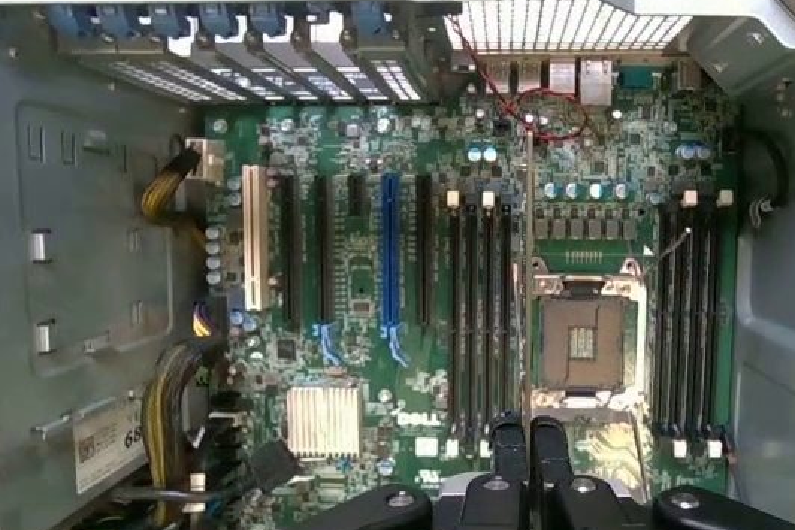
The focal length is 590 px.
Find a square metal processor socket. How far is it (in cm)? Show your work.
Position in the image: (583, 330)
Endpoints: (582, 299), (582, 387)
Size in pixels = 387 - 299 = 88 px
True size ~ 5.4 cm
Depth = focal length * true size / size in pixels = 590 * 5.4 / 88 = 36.2 cm
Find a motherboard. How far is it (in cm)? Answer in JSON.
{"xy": [426, 270], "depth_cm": 35.7}
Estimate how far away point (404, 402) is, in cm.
36.7
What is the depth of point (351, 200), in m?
0.352
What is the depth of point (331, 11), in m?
0.232
